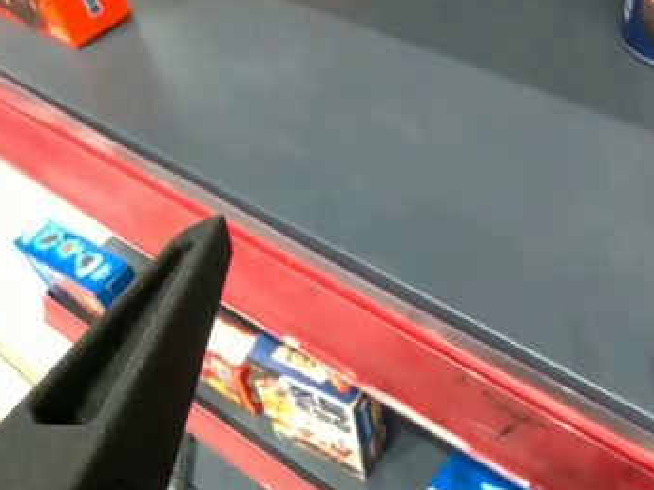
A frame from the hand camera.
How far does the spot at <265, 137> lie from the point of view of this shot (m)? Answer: Approx. 0.312 meters.
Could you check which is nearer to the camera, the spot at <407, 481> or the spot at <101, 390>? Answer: The spot at <101, 390>.
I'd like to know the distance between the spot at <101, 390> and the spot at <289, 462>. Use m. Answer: Approx. 0.538 meters.
